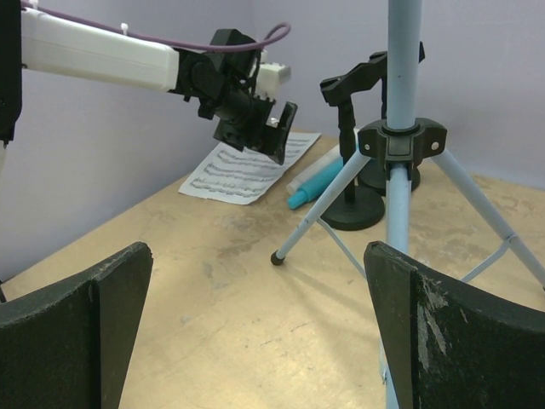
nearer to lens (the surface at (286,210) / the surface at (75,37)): the surface at (75,37)
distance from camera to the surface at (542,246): 50 cm
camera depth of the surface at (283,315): 48 cm
